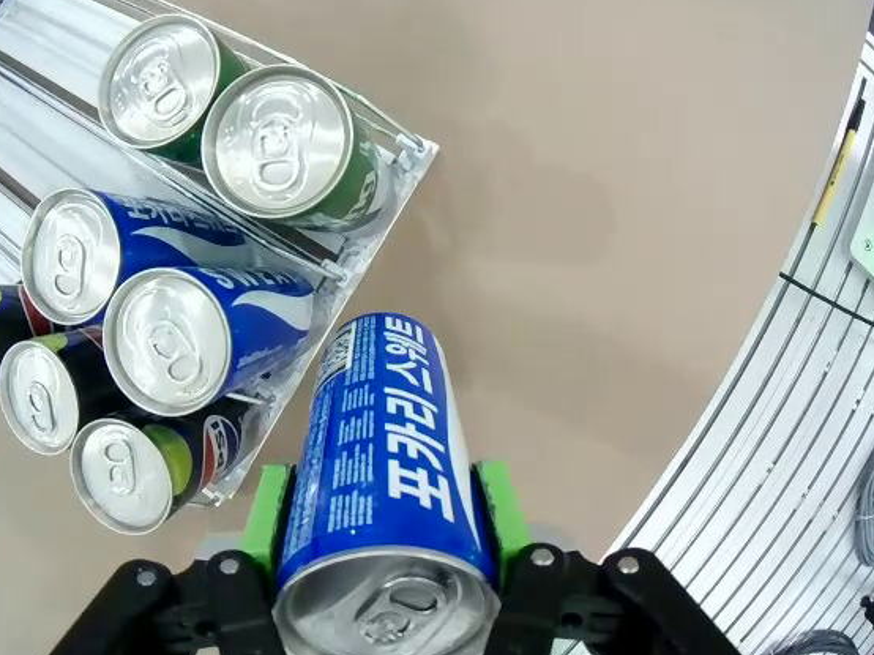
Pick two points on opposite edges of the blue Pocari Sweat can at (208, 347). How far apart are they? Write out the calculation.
Actual size ~ 4.7 cm
Edges: (208, 269), (208, 403)
Size in pixels = 403 - 269 = 134 px
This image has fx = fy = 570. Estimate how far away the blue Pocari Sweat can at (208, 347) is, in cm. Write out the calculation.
Distance = focal length * actual size / size in pixels = 570 * 4.7 / 134 = 20.0 cm
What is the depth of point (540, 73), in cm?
30.1
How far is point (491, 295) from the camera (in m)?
0.316
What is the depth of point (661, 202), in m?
0.299
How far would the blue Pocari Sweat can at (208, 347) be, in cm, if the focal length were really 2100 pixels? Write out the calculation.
Distance = focal length * actual size / size in pixels = 2100 * 4.7 / 134 = 73.7 cm
